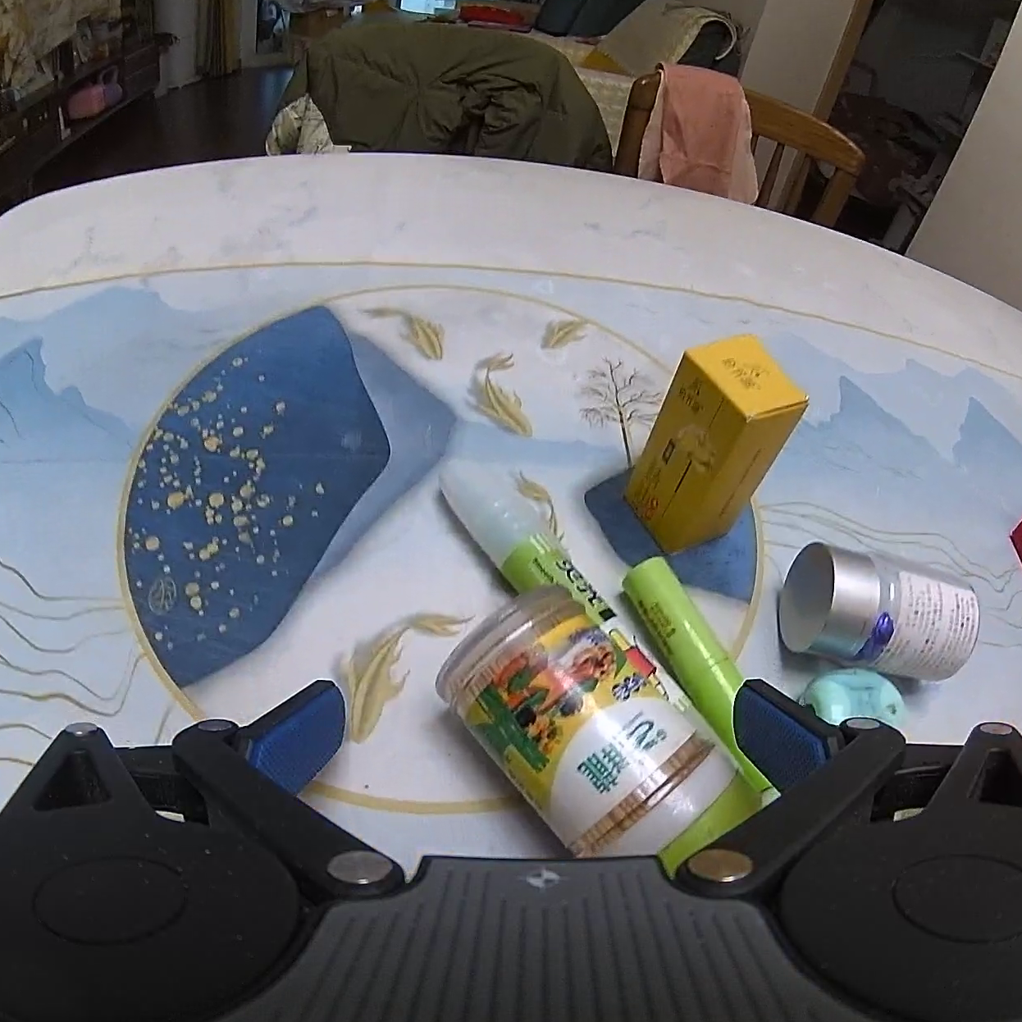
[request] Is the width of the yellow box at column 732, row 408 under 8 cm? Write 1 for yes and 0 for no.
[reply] 1
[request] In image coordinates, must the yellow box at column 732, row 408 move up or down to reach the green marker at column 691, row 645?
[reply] down
